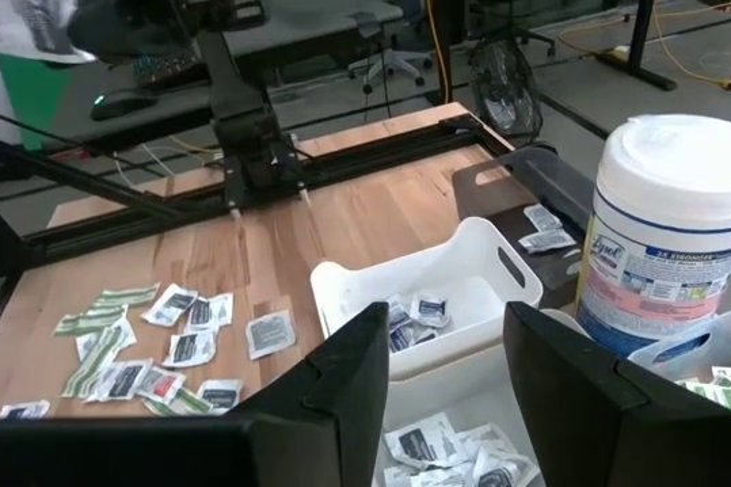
### hmm, the label @ (x=651, y=288)... left of my hand or right?
right

### What's the approach distance from the fingertips to the label @ (x=651, y=288)? Report lengths in inches. Leave out the unit.
7

